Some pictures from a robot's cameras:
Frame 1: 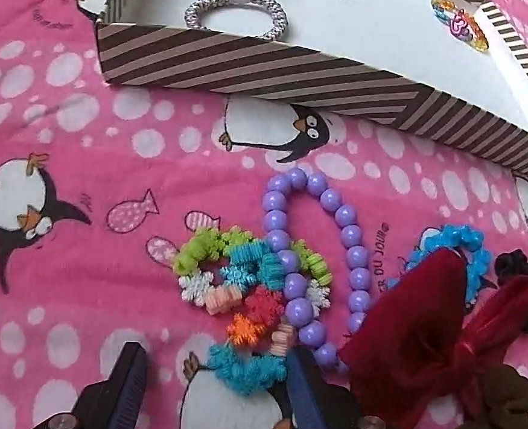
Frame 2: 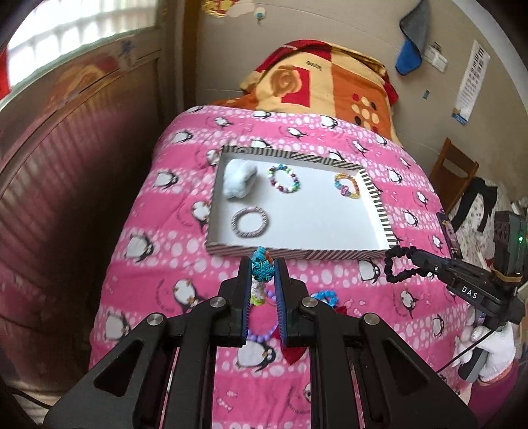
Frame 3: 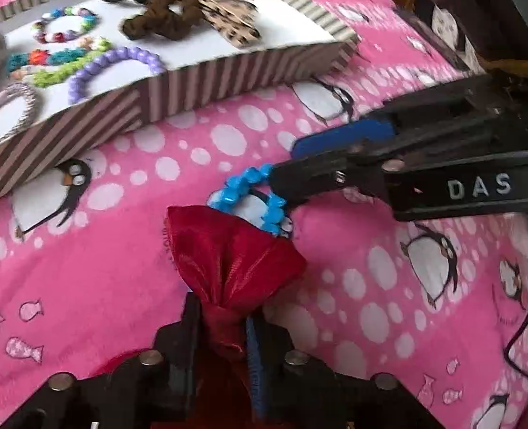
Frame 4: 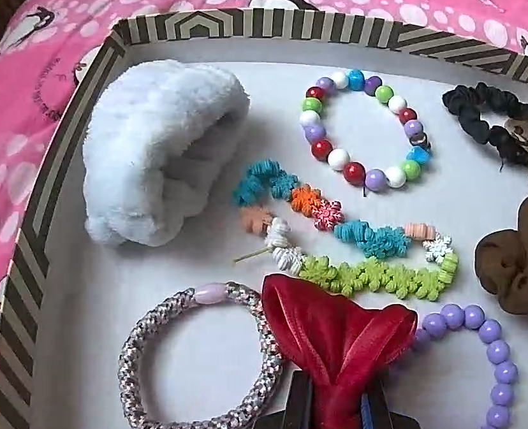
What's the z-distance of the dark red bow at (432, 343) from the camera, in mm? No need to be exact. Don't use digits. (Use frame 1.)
One hundred five millimetres.
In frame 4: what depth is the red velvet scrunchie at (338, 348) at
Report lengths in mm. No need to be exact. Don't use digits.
One hundred five millimetres.
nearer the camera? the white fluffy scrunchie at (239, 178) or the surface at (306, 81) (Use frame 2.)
The white fluffy scrunchie at (239, 178).
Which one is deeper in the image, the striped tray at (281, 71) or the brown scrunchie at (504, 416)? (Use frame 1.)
The striped tray.
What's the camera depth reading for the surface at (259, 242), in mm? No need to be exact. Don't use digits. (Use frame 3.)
One hundred fifteen millimetres.
